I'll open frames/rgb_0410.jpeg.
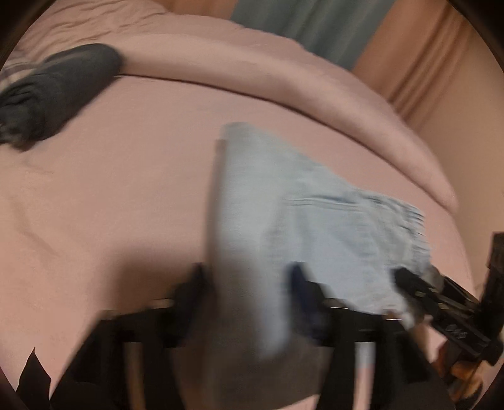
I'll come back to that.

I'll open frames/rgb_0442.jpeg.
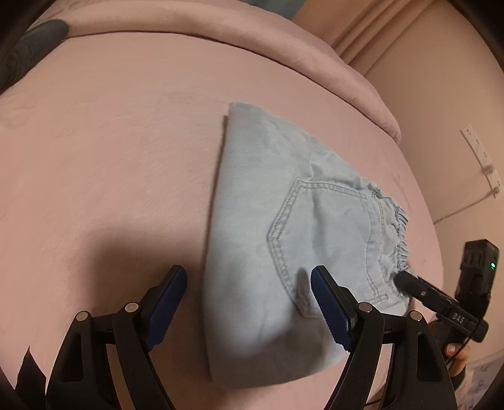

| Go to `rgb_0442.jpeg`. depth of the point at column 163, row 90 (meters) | 0.160 |
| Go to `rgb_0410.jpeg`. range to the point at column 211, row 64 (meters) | 0.238 |
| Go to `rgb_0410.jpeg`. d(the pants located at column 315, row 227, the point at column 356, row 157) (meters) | 0.236 |
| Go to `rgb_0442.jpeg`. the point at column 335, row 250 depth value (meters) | 0.141 |
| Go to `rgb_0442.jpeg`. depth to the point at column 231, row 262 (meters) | 0.106 |
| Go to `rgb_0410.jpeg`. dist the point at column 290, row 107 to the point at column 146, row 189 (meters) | 0.293 |
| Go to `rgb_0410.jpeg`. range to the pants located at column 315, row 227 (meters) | 0.143 |
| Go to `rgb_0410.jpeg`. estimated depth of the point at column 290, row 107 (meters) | 0.308 |
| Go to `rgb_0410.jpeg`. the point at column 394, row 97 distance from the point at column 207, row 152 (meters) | 1.322 |
